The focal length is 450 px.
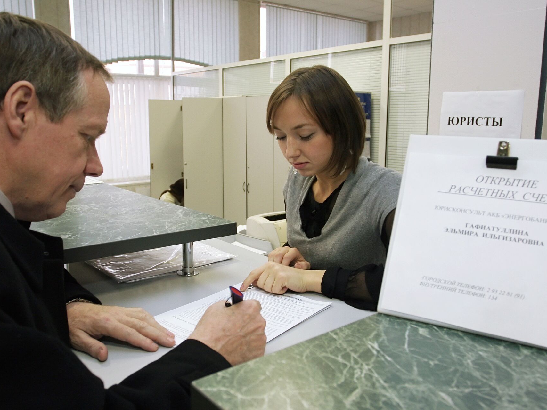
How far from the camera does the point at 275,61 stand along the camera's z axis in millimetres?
4184

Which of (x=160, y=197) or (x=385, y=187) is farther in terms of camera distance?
(x=160, y=197)

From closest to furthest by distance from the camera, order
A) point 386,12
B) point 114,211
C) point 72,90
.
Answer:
point 72,90 → point 114,211 → point 386,12

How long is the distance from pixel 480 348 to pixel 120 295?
901 mm

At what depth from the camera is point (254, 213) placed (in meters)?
4.25

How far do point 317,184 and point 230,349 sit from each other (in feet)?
2.91

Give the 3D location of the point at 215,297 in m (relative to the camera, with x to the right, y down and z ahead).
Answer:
(-0.14, 0.23, 1.10)

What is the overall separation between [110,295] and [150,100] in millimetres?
3593

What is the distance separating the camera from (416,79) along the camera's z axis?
120 inches

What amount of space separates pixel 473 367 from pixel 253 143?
3.72m

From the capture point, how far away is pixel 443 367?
0.48 meters

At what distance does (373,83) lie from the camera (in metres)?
3.36

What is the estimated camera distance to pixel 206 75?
5.27 metres

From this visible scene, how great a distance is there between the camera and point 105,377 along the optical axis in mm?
768

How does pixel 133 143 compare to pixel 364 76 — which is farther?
pixel 133 143

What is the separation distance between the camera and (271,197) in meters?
3.99

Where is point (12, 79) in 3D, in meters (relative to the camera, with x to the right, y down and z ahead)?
(-0.40, -0.19, 0.69)

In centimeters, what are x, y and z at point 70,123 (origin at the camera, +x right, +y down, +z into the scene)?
(-34, -14, 76)

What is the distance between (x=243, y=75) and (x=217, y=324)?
4.15 m

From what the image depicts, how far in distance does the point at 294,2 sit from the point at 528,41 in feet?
21.9

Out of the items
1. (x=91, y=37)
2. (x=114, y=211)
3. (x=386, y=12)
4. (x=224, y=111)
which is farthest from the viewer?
(x=91, y=37)

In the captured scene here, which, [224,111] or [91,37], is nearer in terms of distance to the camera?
[224,111]

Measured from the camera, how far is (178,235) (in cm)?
120
